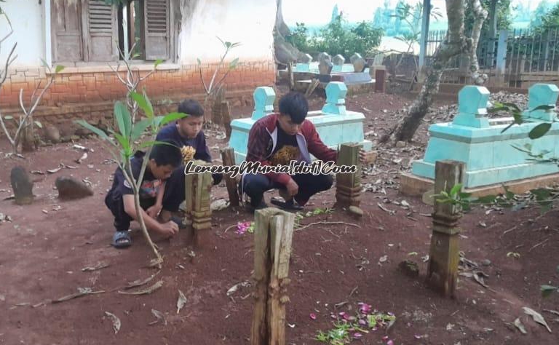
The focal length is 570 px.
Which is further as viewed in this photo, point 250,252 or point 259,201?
point 259,201

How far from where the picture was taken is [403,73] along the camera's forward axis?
1610cm

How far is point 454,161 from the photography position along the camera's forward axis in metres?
3.49

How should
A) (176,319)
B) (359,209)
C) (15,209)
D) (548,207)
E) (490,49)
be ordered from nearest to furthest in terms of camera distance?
1. (548,207)
2. (176,319)
3. (359,209)
4. (15,209)
5. (490,49)

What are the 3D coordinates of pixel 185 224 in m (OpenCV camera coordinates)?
(-0.68, 0.37, 4.08)

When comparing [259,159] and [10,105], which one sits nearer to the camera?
[259,159]

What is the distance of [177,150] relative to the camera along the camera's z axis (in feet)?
13.4

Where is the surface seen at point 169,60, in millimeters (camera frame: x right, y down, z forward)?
(-1982, -2008, 10212)

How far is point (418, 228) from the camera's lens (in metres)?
4.81

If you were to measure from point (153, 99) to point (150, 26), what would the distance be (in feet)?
4.24

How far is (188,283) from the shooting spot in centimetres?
350

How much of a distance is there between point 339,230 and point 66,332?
206 cm

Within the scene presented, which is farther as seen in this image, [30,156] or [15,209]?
[30,156]

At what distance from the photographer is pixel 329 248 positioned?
4.00 m

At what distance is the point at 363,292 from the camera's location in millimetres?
3586

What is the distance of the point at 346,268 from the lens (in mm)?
3827

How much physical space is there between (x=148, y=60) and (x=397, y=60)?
8.45 metres

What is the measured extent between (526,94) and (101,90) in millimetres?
9130

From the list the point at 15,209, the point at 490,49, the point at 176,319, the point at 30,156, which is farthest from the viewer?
the point at 490,49

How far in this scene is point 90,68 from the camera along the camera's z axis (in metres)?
9.16

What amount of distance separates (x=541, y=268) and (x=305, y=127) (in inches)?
83.6

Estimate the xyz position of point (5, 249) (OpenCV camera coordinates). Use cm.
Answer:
(-209, 59, 432)

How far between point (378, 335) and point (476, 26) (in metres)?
7.56
